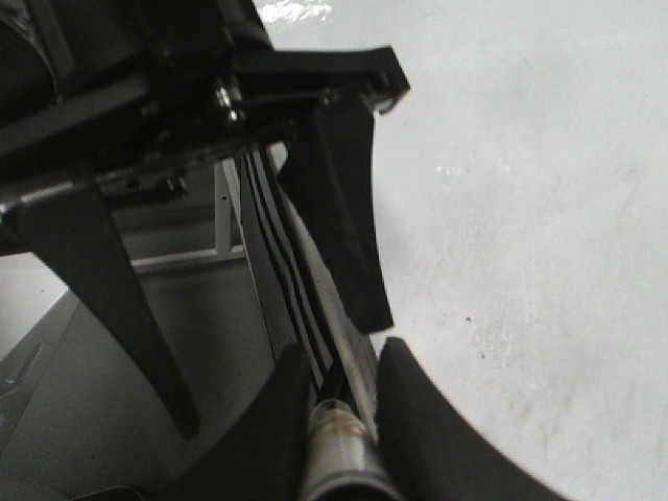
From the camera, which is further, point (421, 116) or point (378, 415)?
point (421, 116)

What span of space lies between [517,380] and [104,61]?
8.11 inches

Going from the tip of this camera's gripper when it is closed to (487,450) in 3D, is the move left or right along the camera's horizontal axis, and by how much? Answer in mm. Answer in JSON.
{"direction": "right", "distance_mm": 21}

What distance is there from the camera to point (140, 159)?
152 mm

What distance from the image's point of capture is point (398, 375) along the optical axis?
0.315 feet

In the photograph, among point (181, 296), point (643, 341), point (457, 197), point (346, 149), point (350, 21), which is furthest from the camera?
point (181, 296)

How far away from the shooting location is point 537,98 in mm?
273

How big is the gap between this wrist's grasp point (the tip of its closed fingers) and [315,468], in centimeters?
4.9

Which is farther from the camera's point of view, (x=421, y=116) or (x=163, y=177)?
(x=421, y=116)

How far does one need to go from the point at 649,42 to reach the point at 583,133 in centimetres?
5.1

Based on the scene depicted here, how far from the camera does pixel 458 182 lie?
285mm

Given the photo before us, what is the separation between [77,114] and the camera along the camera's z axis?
4.91 inches

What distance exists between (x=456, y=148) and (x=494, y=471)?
244 millimetres

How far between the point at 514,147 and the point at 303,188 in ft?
0.481

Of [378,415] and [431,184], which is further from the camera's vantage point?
[431,184]

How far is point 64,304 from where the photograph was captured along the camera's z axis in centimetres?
40.6

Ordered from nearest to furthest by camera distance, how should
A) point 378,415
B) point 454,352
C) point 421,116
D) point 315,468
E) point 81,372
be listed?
point 315,468, point 378,415, point 454,352, point 421,116, point 81,372

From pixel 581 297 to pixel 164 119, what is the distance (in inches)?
7.40

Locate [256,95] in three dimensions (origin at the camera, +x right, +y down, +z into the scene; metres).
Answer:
(-0.025, -0.043, 0.154)

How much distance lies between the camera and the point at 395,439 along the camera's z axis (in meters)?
0.081

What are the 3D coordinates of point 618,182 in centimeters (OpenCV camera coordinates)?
(12.8, -2.6, 23.5)

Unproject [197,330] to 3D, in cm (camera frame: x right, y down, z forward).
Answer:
(-33.1, 21.4, 120.8)

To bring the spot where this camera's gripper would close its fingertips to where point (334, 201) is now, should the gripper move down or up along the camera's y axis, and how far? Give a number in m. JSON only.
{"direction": "up", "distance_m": 0.043}

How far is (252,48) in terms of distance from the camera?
0.145m

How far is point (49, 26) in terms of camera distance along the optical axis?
0.133m

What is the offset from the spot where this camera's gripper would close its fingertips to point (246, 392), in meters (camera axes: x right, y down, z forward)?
(-0.202, 0.306, 1.011)

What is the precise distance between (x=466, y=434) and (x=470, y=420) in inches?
6.90
